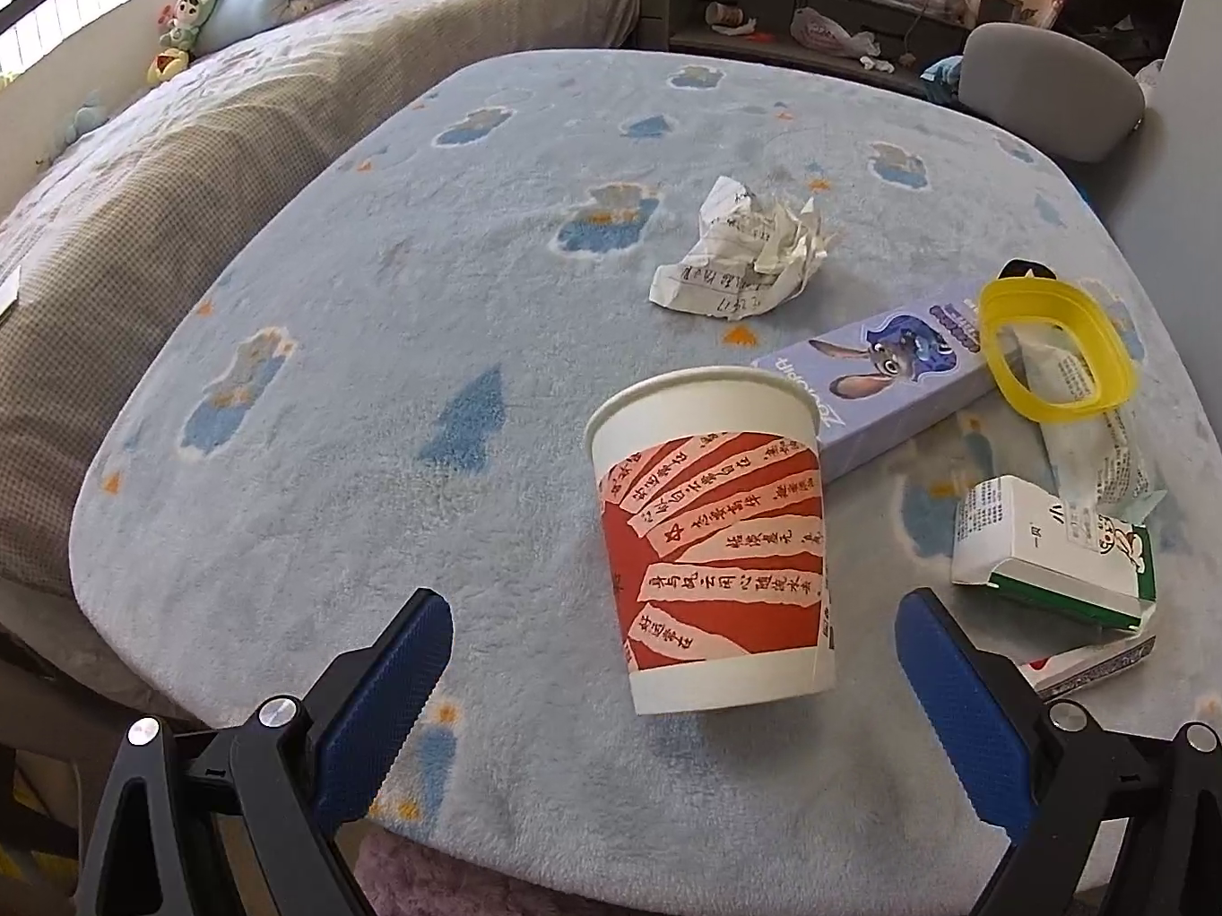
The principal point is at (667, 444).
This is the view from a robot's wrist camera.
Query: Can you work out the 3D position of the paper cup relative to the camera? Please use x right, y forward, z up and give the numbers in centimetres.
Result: (1.0, 12.4, -1.8)
